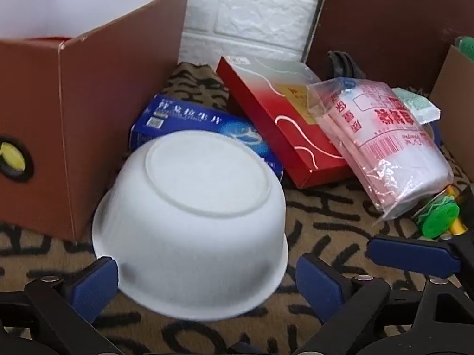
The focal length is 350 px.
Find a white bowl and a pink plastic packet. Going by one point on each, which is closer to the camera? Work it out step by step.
White bowl: pixel (195, 215), depth ≈ 14.8 cm
Pink plastic packet: pixel (386, 141), depth ≈ 21.7 cm
Comparison: 14.8 < 21.7
Answer: white bowl
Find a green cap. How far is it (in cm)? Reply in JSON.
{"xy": [438, 218], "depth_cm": 22.3}
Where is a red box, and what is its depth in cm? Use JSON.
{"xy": [283, 122], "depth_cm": 24.2}
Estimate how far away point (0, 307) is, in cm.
7.9
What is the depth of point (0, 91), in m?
0.117
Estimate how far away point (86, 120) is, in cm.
15.0
